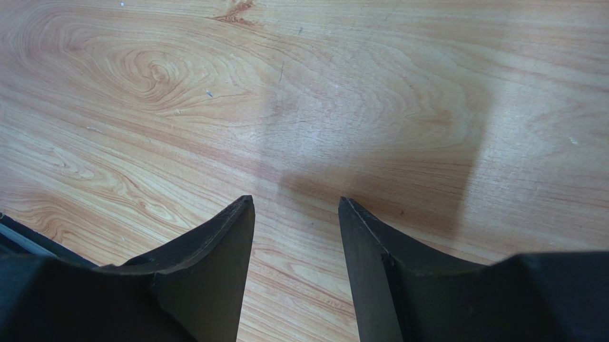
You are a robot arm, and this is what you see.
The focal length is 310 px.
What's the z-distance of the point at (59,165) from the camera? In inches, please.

9.8in

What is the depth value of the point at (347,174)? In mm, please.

149mm

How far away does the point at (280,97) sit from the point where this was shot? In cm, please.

15.5cm

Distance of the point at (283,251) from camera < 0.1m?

no

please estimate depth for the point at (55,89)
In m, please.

0.229m

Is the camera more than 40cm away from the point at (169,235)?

no

